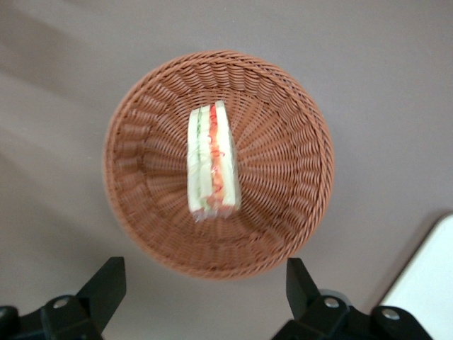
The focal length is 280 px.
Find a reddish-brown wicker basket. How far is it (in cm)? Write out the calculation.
Location: (280, 132)
Opposite edges: (104, 164), (333, 164)
Apparent span = 333 - 104 = 229 px
True span ≈ 28.8 cm
Distance from the camera = focal length * true span / apparent span = 280 * 28.8 / 229 = 35.2 cm
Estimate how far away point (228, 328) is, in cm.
44.4
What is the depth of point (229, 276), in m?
0.369
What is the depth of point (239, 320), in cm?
44.1
